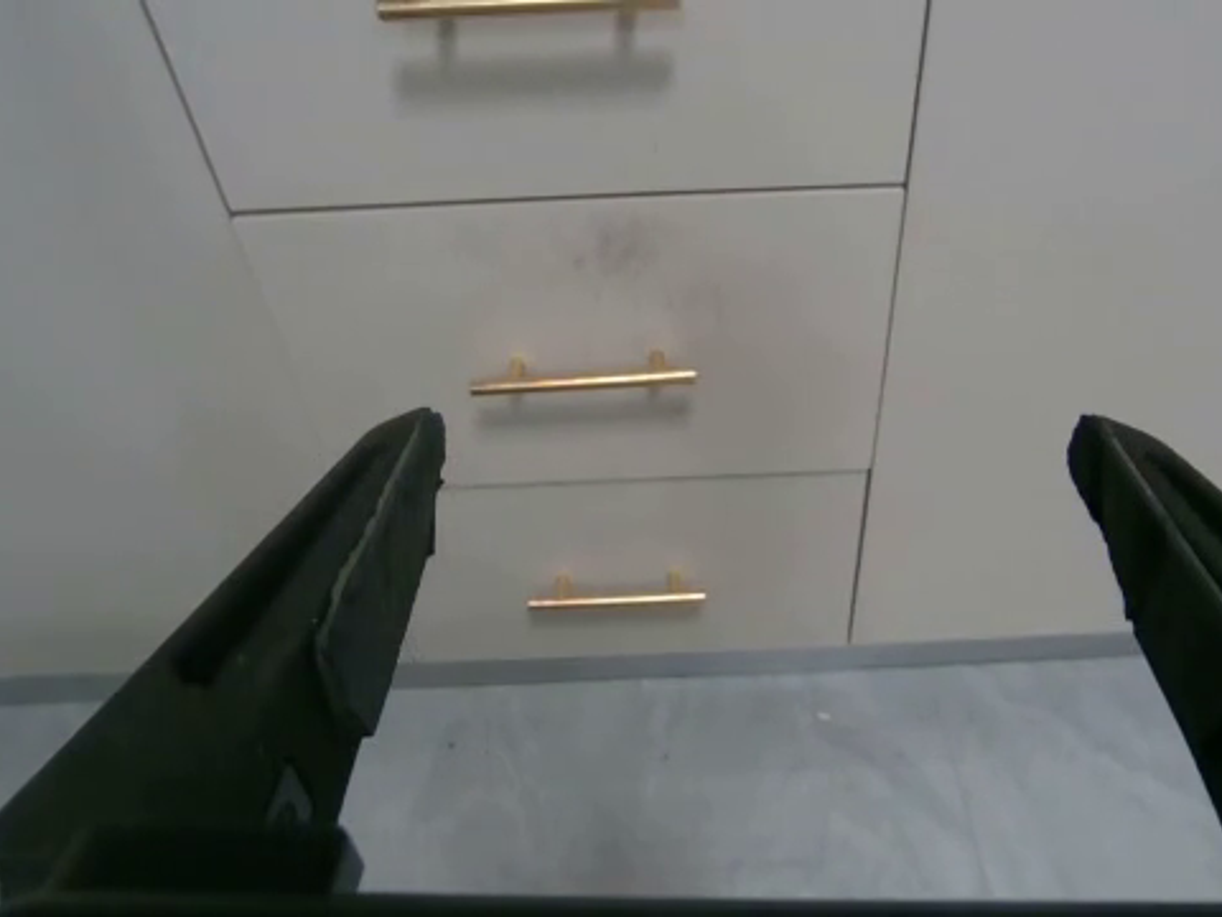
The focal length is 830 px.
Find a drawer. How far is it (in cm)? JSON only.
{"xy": [737, 281], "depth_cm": 53.2}
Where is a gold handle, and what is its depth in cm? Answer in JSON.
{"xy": [658, 378], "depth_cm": 55.9}
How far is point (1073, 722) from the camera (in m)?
0.805
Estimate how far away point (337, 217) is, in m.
0.494
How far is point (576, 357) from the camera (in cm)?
56.7
